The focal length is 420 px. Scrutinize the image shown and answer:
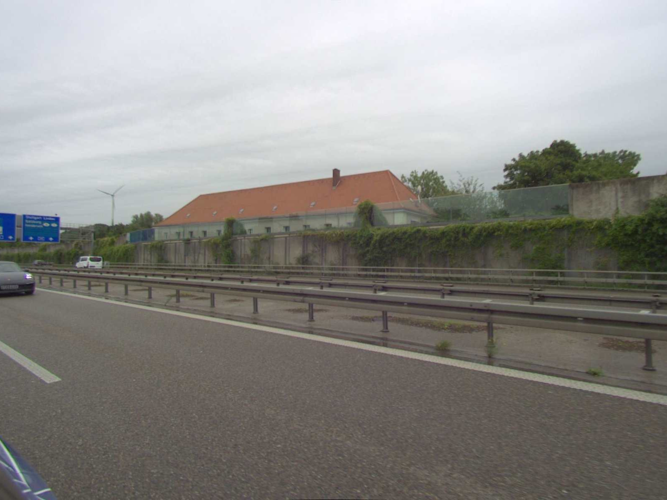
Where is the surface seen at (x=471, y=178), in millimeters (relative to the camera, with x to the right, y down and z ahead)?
(11749, -5960, 35235)

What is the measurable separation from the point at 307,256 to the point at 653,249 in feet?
84.4

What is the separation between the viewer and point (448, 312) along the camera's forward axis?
21.4 ft

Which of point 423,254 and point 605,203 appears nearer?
point 605,203

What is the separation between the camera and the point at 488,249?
27680 mm

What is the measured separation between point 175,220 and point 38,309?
5850cm

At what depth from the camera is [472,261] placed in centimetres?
2809

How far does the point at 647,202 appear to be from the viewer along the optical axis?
73.1 ft

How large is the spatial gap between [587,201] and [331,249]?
2031 cm

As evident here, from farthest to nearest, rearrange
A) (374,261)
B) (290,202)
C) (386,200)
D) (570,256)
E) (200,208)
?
(200,208)
(290,202)
(386,200)
(374,261)
(570,256)

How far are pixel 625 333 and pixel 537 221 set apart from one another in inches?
885

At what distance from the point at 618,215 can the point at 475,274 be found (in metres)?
8.96

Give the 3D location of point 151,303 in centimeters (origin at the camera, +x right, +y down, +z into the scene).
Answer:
(-573, 164, 1312)

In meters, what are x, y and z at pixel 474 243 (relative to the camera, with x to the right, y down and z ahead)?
(9.49, -0.39, 27.89)

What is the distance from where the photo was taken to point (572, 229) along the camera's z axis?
24.1m

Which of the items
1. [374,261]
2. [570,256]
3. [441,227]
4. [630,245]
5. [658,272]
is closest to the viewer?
[658,272]

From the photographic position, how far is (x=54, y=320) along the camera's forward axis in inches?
389

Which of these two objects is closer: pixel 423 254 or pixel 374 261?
pixel 423 254

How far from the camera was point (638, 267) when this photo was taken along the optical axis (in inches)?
865

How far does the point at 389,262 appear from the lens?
32605 mm

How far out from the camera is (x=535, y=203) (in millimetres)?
35201

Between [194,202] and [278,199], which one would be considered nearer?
[278,199]

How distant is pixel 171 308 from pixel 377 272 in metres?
22.9
